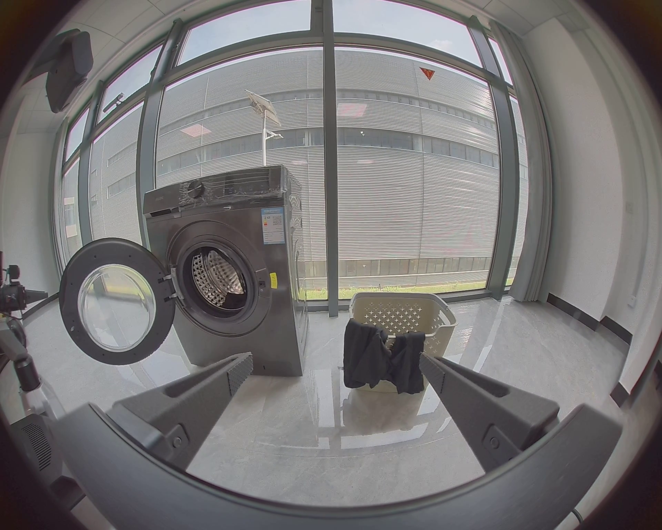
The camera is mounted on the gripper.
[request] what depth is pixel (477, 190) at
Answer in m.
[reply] Approximately 1.126 metres.
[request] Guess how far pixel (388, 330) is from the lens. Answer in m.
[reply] Estimated at 0.807 metres.
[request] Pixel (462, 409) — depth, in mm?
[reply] It's about 55 millimetres away.
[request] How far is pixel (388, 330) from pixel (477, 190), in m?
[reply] I get 1.317 metres.
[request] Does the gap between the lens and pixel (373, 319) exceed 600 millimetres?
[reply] Yes
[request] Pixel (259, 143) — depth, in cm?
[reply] Maybe 101.9 centimetres.
